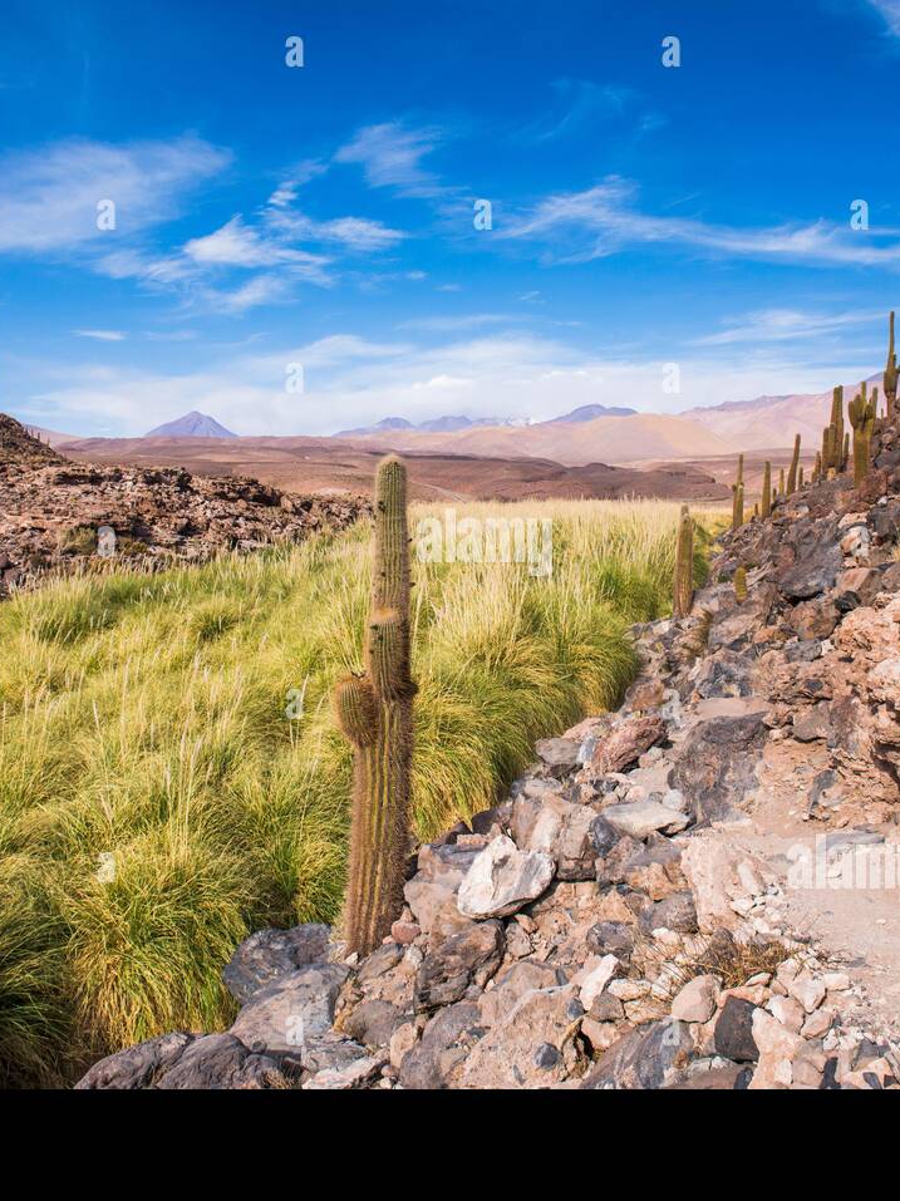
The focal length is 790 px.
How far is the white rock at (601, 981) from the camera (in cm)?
290.8
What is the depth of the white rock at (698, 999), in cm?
266.0
